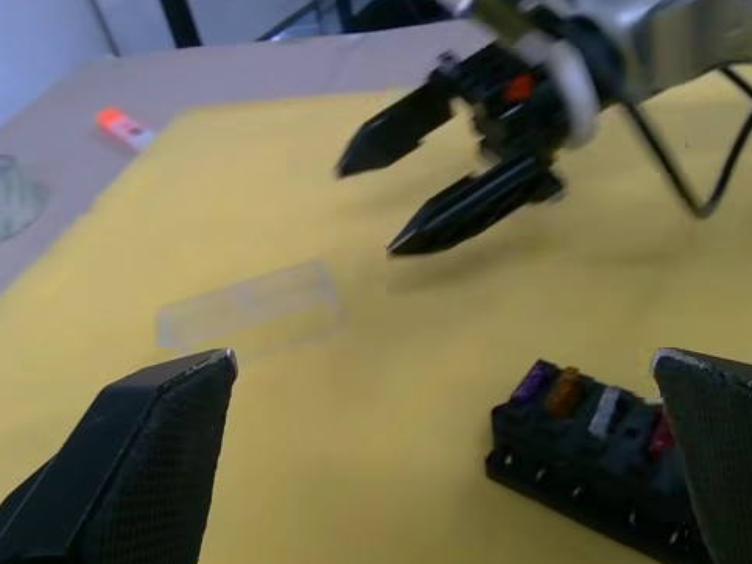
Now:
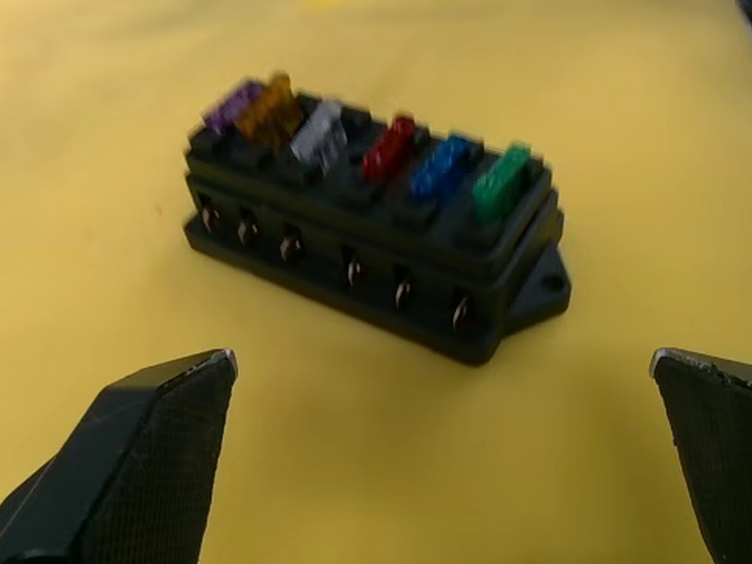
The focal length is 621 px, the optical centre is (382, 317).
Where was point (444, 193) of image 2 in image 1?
hidden
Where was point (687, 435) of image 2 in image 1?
on the gripper
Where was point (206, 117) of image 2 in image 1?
[508, 387]
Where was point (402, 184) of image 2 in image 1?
[668, 453]
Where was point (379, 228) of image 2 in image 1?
[656, 488]
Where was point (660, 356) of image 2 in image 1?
on the gripper
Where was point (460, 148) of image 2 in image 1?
hidden
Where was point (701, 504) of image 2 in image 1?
on the gripper
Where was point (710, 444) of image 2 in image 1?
on the gripper
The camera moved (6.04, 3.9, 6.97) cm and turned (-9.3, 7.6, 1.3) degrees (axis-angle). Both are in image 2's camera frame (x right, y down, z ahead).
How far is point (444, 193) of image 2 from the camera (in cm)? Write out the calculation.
Match in image 1: hidden, so can't triangulate
Depth ≈ 13.6 cm
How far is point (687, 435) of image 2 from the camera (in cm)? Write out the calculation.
Match in image 1: it moves with the camera, so can't triangulate
Depth ≈ 9.2 cm
